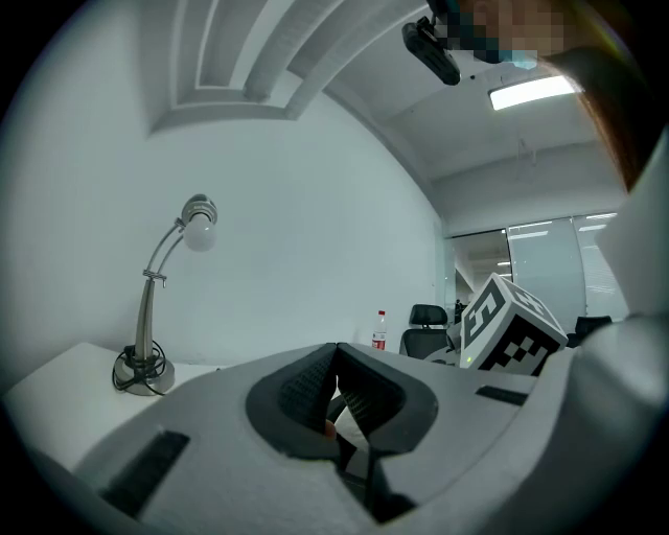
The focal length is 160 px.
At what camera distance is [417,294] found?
1.27 m

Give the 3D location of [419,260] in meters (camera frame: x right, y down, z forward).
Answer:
(0.772, -0.055, 1.350)

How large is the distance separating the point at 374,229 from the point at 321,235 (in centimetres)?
40.2

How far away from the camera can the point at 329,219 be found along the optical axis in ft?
2.34

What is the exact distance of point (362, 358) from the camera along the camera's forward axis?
8.2cm

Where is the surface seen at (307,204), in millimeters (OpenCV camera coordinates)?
(-120, -269, 646)

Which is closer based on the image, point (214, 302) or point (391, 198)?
point (214, 302)

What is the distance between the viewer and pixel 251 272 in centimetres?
48.8

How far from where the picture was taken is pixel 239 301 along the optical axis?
0.46m

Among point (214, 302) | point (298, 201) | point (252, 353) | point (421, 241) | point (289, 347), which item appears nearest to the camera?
point (214, 302)

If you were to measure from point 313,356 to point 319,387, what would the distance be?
20 mm

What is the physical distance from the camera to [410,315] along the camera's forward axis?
3.822 feet

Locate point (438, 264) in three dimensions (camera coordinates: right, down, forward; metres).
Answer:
(1.253, -0.022, 1.727)

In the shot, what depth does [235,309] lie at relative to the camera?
0.44 metres

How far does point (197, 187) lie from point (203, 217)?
1.213 feet

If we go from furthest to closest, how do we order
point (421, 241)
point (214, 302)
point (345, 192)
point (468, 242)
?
point (468, 242), point (421, 241), point (345, 192), point (214, 302)

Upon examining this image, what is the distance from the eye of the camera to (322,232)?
26.87 inches

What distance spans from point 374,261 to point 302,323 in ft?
1.77

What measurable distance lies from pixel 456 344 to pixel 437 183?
10.898 feet

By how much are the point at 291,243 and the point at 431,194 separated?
9.006 feet

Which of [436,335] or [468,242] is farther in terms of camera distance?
[468,242]

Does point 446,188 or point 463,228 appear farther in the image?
point 446,188

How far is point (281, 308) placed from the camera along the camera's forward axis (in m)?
0.54
